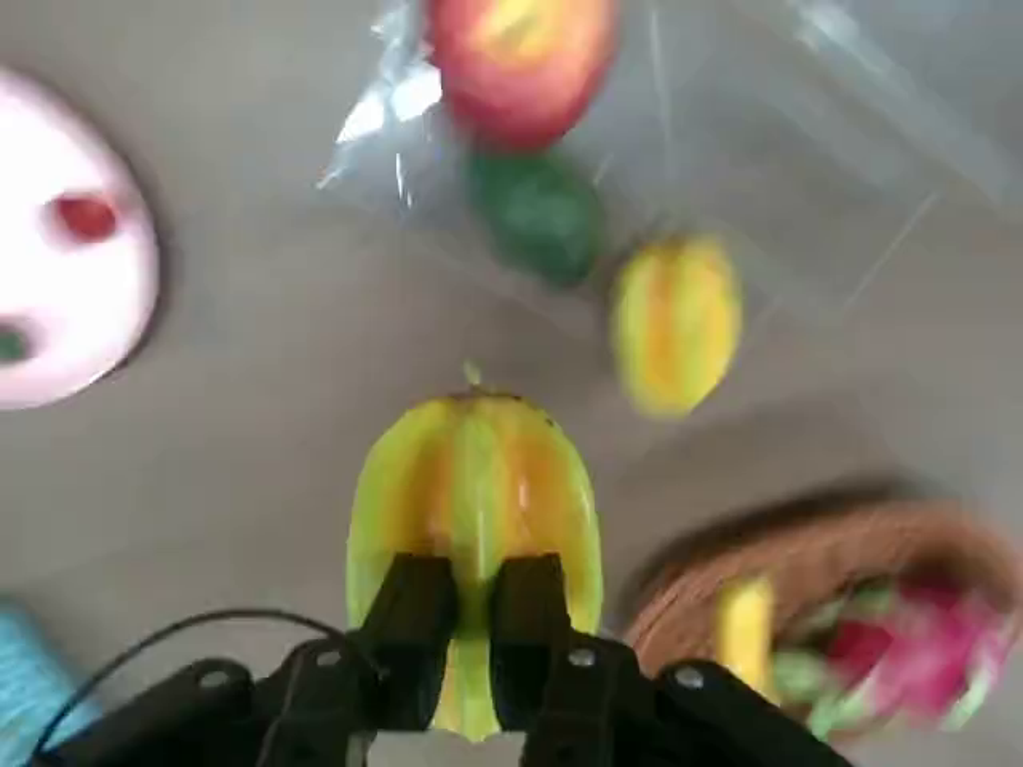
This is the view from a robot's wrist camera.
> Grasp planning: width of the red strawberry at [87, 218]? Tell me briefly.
Maybe 0.031 m.
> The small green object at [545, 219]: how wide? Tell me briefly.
0.080 m wide.
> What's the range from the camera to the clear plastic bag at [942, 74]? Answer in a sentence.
The clear plastic bag at [942, 74] sits about 0.387 m away.
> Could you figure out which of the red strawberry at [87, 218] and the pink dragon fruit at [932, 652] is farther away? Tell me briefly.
Farther: the pink dragon fruit
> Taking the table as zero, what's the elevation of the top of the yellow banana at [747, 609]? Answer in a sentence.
It reaches 0.066 m.
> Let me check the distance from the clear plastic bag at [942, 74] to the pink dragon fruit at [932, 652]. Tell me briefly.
Best guess: 0.407 m.
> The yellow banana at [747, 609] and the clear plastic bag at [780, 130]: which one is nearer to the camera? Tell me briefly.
The clear plastic bag, by the look of it.
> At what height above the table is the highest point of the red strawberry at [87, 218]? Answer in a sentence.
It reaches 0.022 m.
